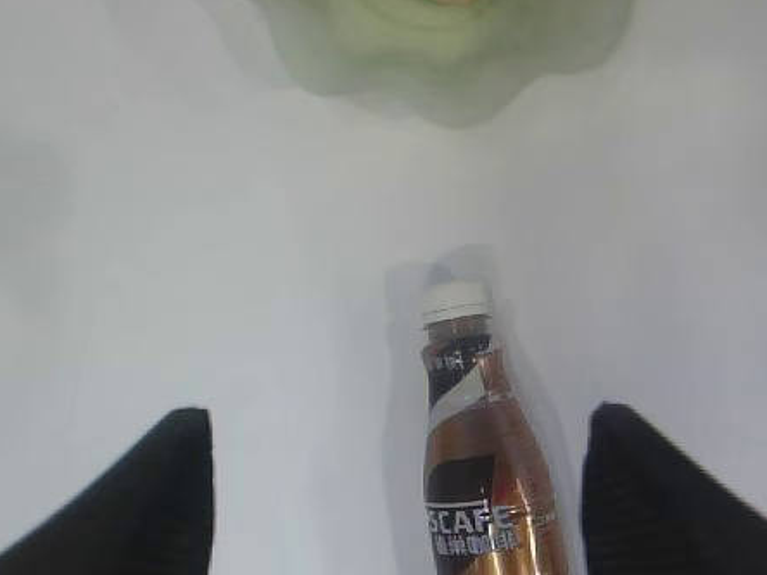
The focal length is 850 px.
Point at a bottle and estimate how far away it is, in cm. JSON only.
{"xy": [494, 529], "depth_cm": 35.7}
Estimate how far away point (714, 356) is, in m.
0.423
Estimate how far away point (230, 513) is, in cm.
41.4
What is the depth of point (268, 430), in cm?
41.9
